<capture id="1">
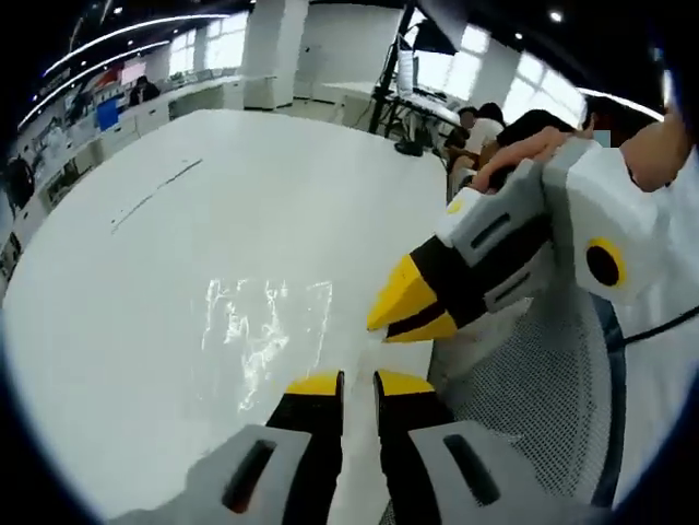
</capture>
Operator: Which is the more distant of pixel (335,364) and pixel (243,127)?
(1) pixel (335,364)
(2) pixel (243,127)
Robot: (2) pixel (243,127)
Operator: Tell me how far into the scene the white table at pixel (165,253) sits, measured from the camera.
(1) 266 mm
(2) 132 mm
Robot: (1) 266 mm
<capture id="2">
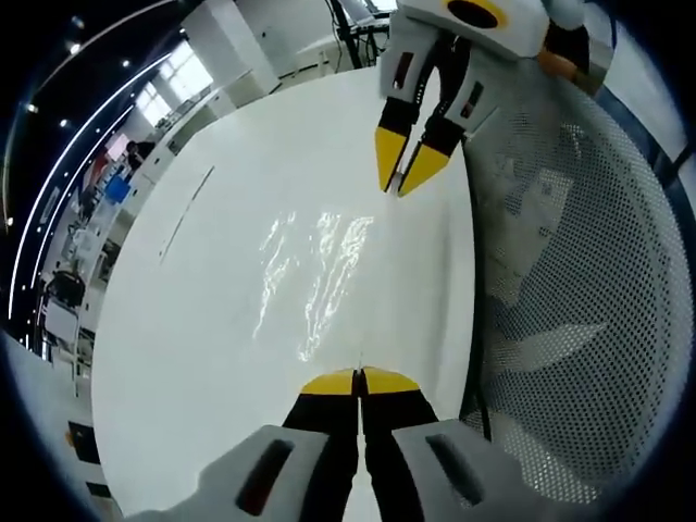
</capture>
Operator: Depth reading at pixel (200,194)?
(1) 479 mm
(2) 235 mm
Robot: (1) 479 mm
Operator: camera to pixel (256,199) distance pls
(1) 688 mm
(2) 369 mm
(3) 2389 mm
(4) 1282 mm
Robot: (2) 369 mm
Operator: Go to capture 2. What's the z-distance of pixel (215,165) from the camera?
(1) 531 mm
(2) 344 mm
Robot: (1) 531 mm
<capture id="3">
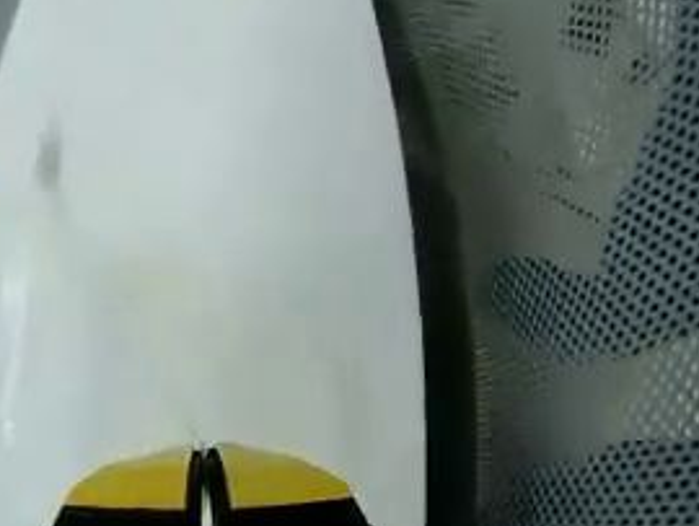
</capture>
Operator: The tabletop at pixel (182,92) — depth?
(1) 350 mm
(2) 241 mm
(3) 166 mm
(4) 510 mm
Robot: (2) 241 mm
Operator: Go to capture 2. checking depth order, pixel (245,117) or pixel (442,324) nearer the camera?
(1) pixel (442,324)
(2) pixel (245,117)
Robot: (1) pixel (442,324)
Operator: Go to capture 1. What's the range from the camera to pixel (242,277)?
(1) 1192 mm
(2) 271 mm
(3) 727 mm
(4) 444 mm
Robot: (2) 271 mm
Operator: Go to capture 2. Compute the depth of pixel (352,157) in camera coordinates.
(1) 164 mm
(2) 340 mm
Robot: (2) 340 mm
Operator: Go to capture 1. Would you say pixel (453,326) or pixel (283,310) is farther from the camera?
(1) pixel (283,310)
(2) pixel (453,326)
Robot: (1) pixel (283,310)
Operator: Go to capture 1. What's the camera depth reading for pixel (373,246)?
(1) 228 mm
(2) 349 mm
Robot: (2) 349 mm
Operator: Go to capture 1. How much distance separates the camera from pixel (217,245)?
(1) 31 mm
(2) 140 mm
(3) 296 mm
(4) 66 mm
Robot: (3) 296 mm
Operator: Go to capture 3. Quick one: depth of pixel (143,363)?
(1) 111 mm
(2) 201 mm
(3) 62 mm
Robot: (2) 201 mm
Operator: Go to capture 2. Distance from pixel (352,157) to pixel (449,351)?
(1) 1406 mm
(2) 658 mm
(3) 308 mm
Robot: (3) 308 mm
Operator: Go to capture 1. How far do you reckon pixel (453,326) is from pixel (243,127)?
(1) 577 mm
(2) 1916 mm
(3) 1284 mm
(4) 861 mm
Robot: (4) 861 mm
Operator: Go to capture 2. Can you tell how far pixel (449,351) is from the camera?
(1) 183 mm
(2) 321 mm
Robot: (1) 183 mm
